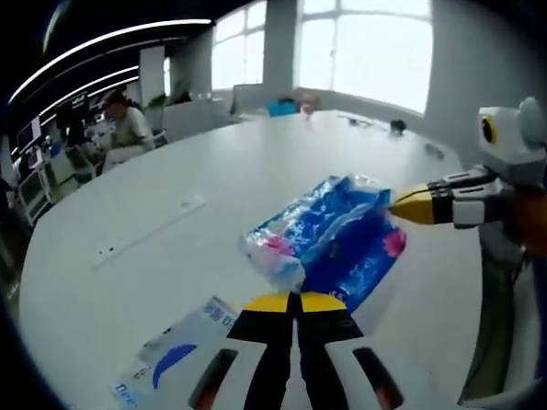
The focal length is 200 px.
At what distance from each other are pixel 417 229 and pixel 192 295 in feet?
1.405

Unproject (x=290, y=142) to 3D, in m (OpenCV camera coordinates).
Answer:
(0.066, -0.247, 0.738)

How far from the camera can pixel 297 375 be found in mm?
148

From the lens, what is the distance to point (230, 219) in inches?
14.34

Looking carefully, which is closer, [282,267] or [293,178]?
[282,267]

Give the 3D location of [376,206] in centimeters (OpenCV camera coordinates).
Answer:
(9.0, 0.1, 15.4)

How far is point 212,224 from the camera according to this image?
352mm

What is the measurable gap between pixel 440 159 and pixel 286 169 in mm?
845

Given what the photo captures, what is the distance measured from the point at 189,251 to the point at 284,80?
2.788 m

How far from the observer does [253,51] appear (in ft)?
8.114

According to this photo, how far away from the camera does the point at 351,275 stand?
0.417 ft

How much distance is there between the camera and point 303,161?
58.2cm

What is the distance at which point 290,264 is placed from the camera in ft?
0.387

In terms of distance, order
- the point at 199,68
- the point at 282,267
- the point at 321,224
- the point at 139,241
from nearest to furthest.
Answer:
the point at 282,267 < the point at 321,224 < the point at 139,241 < the point at 199,68

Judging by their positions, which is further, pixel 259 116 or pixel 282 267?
pixel 259 116

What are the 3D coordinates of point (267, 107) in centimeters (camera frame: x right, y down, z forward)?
(-6.5, -91.8, 167.4)

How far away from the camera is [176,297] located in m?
0.227

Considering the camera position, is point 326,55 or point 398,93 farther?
point 326,55

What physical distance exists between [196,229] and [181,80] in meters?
5.881

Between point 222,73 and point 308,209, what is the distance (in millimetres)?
4186

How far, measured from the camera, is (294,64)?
2133 millimetres

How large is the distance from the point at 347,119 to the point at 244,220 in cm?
123.4

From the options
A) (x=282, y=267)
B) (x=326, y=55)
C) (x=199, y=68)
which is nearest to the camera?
(x=282, y=267)
